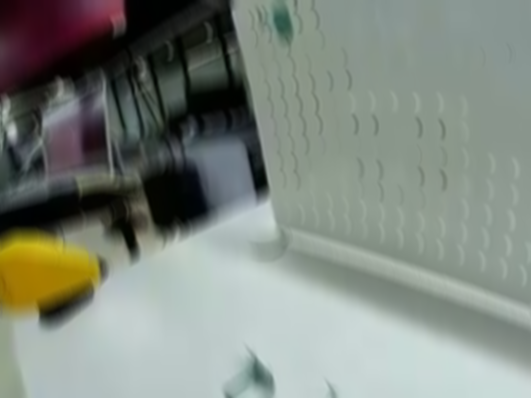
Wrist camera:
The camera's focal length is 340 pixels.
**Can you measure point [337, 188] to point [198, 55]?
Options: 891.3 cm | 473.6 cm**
473.6 cm

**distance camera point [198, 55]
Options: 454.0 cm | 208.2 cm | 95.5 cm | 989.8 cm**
454.0 cm

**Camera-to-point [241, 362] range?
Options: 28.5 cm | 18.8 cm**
28.5 cm

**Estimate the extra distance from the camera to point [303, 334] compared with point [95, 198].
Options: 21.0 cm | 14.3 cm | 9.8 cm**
9.8 cm

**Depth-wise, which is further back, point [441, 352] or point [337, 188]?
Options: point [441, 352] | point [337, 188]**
point [337, 188]

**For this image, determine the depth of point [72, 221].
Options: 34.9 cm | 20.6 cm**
20.6 cm

